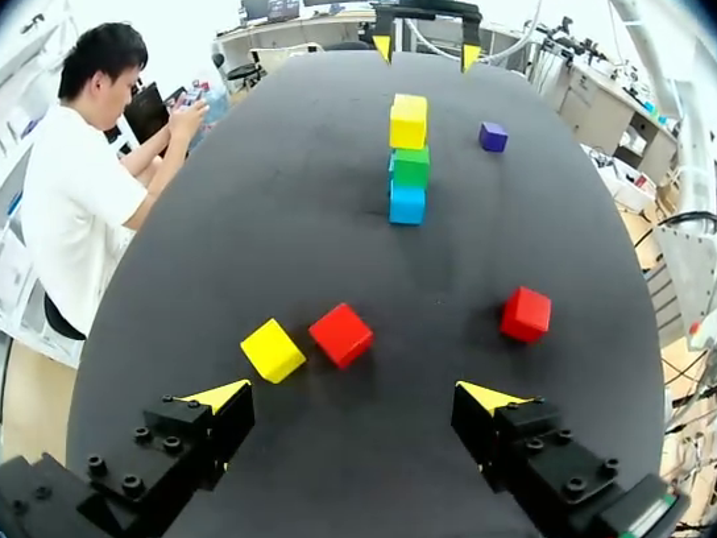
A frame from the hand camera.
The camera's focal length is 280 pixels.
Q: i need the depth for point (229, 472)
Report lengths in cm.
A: 14.8
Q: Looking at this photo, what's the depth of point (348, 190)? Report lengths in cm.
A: 28.9
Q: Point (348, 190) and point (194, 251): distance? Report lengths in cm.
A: 17.7
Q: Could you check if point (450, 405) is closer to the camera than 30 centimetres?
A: yes
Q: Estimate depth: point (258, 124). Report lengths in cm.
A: 38.9
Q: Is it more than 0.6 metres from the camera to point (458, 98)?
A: no
